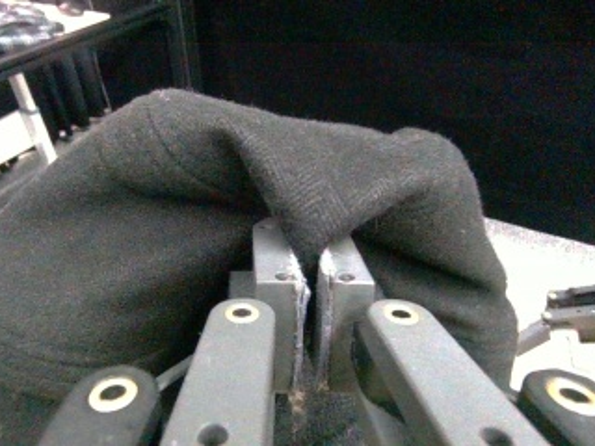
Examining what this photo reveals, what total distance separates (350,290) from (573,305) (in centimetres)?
39.0

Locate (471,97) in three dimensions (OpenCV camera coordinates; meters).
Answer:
(0.497, -0.362, 1.209)

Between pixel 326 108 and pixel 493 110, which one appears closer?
pixel 493 110

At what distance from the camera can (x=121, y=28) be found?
1.13m

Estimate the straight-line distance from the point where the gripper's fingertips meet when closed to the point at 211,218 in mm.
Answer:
25

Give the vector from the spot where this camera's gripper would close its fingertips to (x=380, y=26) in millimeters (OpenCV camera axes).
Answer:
(230, -559, 1041)

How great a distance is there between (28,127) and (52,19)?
563 millimetres

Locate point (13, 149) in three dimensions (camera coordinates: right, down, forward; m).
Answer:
(-1.129, -0.293, 1.502)

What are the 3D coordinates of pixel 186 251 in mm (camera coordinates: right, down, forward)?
(-28, 7, 100)

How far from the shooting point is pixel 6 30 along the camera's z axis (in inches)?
36.10

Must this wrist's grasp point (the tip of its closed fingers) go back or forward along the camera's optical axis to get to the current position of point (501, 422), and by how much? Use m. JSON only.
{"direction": "back", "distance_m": 0.063}

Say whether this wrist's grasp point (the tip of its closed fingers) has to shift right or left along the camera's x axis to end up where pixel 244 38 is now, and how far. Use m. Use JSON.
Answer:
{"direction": "left", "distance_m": 0.176}

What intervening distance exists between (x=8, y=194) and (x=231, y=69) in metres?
1.16

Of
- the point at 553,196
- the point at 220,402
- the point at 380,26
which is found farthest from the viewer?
the point at 553,196

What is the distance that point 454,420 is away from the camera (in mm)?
51

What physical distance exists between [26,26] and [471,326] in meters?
1.23

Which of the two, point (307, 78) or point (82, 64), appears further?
point (82, 64)

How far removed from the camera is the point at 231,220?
0.343 ft

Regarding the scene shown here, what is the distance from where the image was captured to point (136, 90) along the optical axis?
1530 mm

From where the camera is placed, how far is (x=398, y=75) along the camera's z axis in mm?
1233

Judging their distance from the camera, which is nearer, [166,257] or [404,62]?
[166,257]

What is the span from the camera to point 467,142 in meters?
1.31

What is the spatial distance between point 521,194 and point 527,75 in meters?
0.40

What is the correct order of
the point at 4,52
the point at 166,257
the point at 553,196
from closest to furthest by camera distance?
the point at 166,257
the point at 4,52
the point at 553,196

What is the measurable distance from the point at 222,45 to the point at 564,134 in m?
1.08

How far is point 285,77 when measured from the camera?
1368mm

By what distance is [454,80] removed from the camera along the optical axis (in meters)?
1.19
